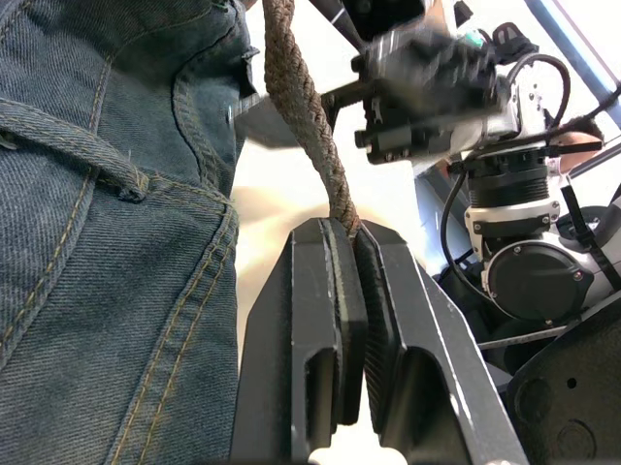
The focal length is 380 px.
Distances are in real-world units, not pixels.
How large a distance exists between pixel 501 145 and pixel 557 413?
180 millimetres

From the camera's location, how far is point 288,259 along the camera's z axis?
73 millimetres

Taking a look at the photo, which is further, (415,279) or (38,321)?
(38,321)

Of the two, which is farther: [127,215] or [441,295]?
[127,215]

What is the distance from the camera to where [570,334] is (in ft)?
0.820

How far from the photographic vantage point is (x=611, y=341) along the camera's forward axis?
0.752ft

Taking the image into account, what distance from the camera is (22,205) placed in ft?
0.392

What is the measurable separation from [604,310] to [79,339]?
11.39 inches

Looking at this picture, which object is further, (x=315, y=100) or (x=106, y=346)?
(x=106, y=346)

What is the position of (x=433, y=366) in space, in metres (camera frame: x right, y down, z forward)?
(0.019, 0.020, 0.058)

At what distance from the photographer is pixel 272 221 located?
23.7 cm

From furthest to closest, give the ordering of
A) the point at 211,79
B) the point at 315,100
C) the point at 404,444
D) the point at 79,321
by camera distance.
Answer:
the point at 211,79 > the point at 79,321 > the point at 315,100 > the point at 404,444

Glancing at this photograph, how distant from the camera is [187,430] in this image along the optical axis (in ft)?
0.413

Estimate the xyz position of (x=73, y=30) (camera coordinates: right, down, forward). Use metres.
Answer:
(-0.105, -0.090, 0.169)

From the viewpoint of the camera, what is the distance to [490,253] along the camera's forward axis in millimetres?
302

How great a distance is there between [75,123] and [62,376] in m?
0.101

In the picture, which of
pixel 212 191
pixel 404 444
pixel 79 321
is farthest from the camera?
pixel 212 191

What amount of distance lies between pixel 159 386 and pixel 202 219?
72 millimetres

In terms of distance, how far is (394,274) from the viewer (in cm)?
6.9

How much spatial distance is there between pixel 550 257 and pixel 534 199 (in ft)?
0.140

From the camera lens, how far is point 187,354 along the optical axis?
5.45 inches

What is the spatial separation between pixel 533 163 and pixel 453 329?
246mm

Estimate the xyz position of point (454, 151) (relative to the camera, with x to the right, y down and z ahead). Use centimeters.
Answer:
(8.1, -4.5, 21.3)
